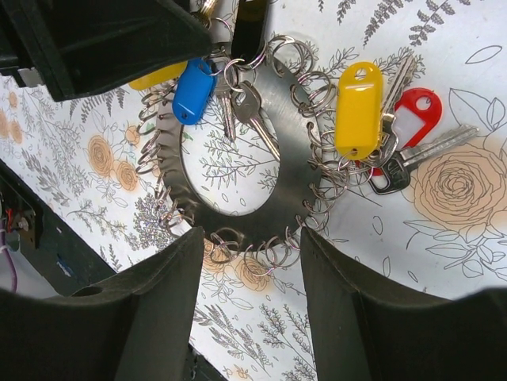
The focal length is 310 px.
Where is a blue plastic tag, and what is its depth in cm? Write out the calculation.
Position in the image: (196, 83)
Edges: (177, 85), (208, 98)
Apparent size = √((208 − 177)² + (98 − 85)²) = 34 px
True size ≈ 2.3 cm
Distance from the camera = focal length × true size / apparent size = 310 × 2.3 / 34 = 21.0 cm
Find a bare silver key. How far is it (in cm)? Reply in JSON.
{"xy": [405, 160], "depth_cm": 15.3}
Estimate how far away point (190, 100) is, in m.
0.210
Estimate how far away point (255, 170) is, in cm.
20.6
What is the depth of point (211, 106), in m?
0.213
